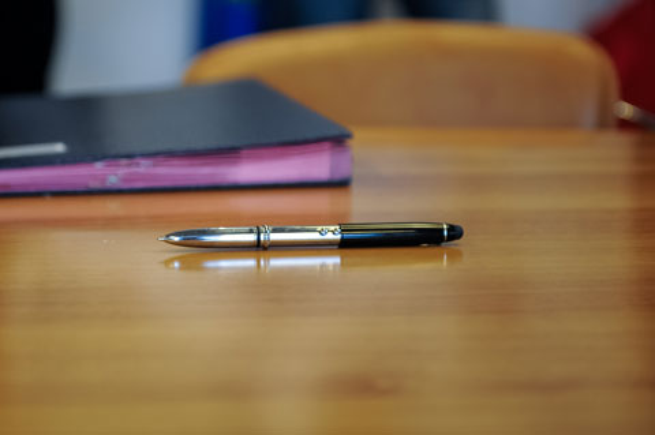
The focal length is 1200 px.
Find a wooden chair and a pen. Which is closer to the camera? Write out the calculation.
Wooden chair: at (427, 74), depth ≈ 113.2 cm
Pen: at (318, 236), depth ≈ 54.4 cm
Compare the depths: 54.4 < 113.2
Closer to the camera: pen
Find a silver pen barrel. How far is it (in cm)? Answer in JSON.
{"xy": [257, 236], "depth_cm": 54.2}
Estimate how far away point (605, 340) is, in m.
0.447
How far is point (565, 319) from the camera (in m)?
0.464
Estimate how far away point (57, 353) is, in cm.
43.5
